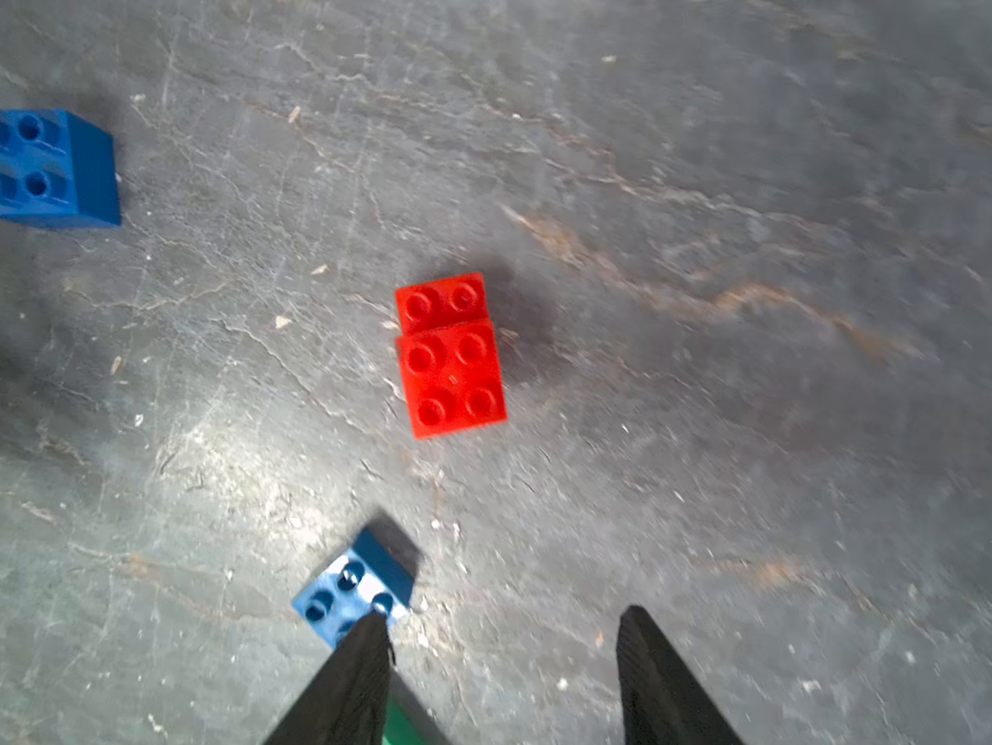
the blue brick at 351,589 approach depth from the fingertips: 2.3 in
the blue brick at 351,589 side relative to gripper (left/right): left
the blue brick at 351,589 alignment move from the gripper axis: left 2.2 in, down 1.9 in
